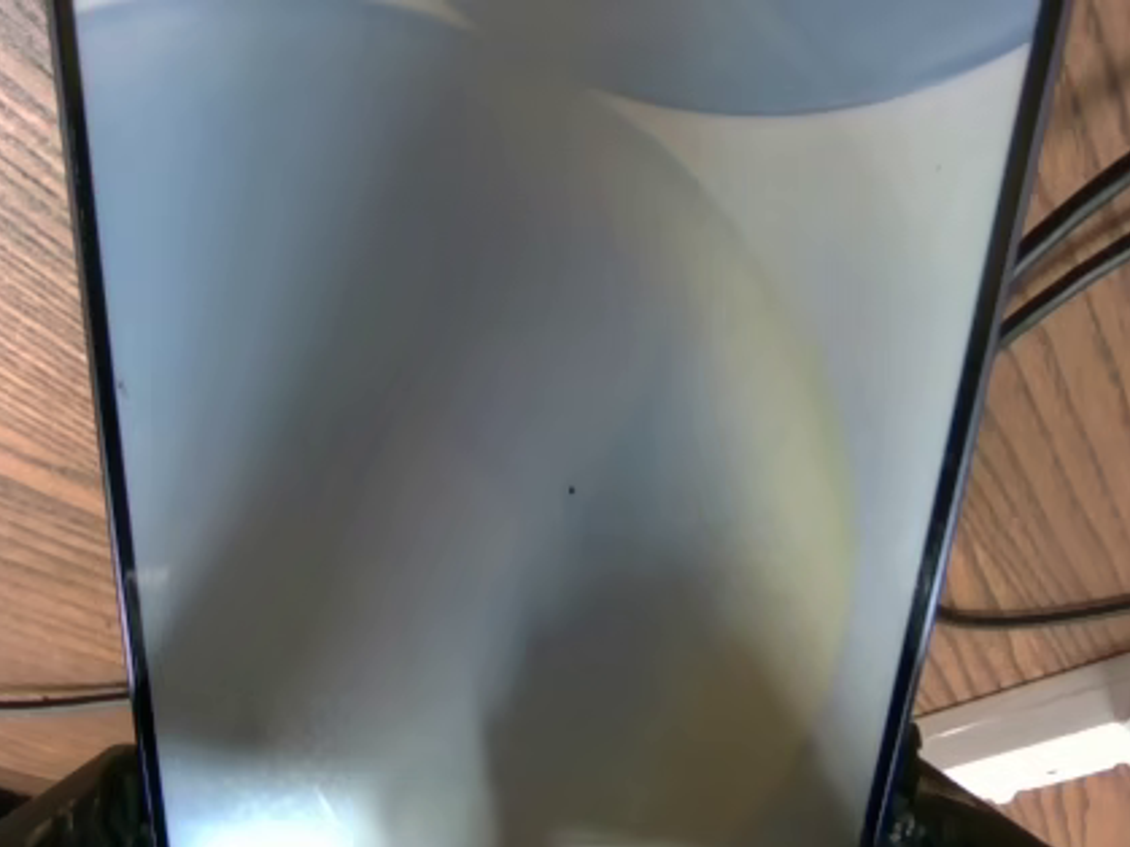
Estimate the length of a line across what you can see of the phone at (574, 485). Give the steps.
True size ~ 7.4 cm
Edge pixels: (109, 485), (958, 485)
Size in pixels = 958 - 109 = 849 px
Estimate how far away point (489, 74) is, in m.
0.065
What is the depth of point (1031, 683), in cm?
34.4
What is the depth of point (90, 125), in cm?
6.6
